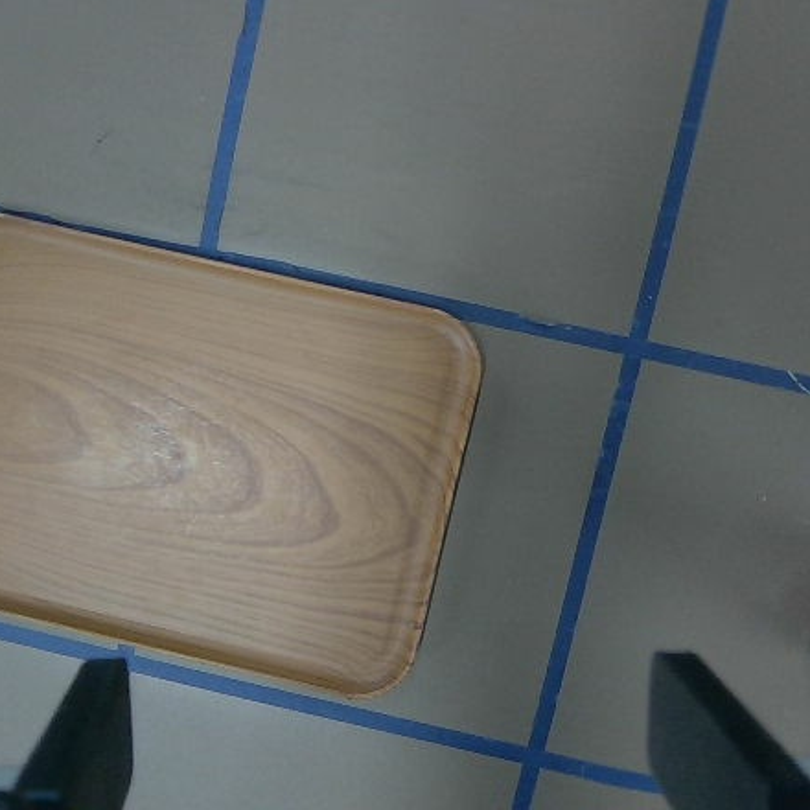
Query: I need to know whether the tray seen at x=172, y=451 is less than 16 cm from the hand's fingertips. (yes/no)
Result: no
